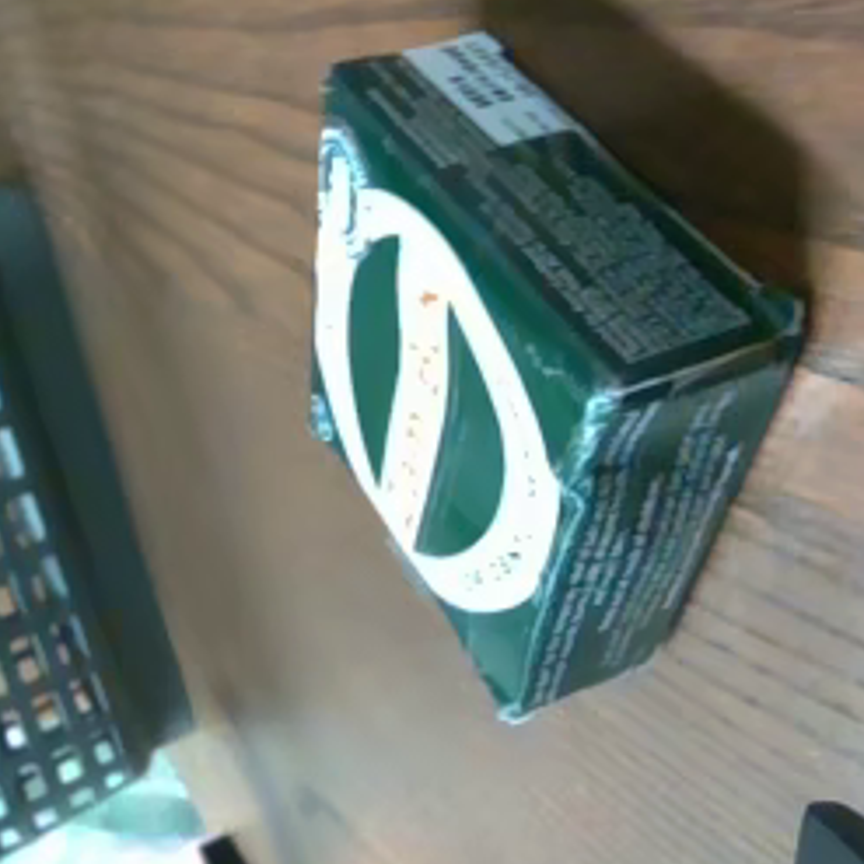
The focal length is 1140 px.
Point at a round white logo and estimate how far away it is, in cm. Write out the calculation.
Location: (480, 578)
Opposite edges: (321, 192), (525, 599)
Size in pixels = sqrt((525 - 321)^2 + (599 - 192)^2) = 455 px
Real size: about 5.7 cm
Distance = focal length * real size / size in pixels = 1140 * 5.7 / 455 = 14.3 cm
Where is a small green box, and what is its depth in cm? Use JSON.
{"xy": [550, 348], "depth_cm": 11.1}
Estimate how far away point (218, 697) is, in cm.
54.0
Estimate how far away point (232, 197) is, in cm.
26.3
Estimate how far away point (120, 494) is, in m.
0.592
